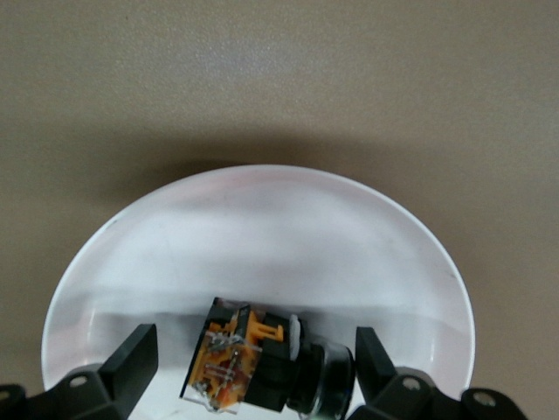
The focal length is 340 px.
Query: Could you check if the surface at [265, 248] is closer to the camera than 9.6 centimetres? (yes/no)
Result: no
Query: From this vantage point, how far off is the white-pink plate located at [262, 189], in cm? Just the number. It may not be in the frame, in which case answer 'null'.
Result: 13.8
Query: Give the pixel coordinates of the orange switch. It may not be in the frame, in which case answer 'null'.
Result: [262, 365]
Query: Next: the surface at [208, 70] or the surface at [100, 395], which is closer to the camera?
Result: surface at [100, 395]
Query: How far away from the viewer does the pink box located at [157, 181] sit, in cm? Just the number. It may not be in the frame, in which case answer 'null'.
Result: null
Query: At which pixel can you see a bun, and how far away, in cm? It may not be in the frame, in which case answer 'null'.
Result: null
